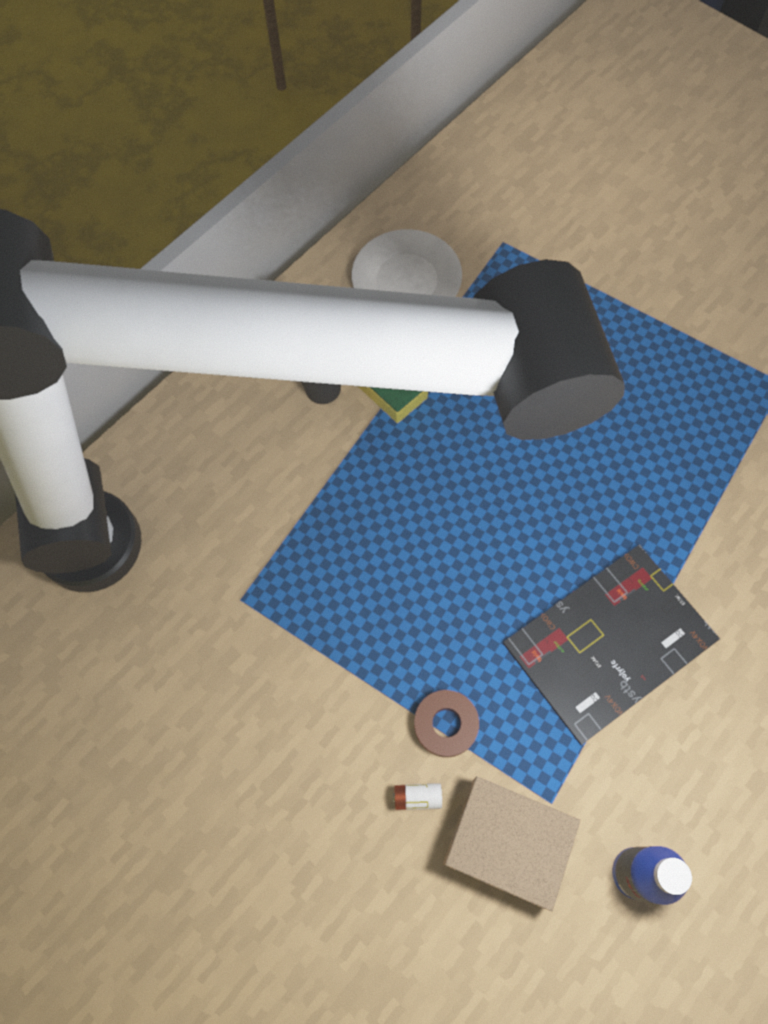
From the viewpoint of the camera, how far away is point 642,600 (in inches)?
39.55

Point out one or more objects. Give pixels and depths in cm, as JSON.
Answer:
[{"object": "box", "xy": [512, 843], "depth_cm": 87.0}, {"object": "plate", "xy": [408, 264], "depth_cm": 119.4}]

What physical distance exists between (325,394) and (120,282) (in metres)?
0.500

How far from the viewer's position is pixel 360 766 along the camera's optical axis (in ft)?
3.126

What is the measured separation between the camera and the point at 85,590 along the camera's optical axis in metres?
1.018

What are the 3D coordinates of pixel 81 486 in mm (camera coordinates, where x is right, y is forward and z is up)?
(-304, 869, 26)

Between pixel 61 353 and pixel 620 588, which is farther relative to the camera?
pixel 620 588

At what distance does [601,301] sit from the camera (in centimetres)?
116.9

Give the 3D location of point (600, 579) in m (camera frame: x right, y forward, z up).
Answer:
(0.254, 1.015, -0.079)

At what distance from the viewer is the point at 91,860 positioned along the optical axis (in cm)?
92.1

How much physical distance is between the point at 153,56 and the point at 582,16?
1.567m

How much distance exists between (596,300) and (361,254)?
0.326 m

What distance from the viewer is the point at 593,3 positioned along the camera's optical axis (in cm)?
138.0

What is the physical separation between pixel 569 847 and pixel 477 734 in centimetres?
15.3

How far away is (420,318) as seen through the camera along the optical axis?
24.36 inches

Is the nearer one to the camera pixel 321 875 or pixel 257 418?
pixel 321 875

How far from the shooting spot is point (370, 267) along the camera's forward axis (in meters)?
1.186

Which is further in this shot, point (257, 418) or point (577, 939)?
point (257, 418)
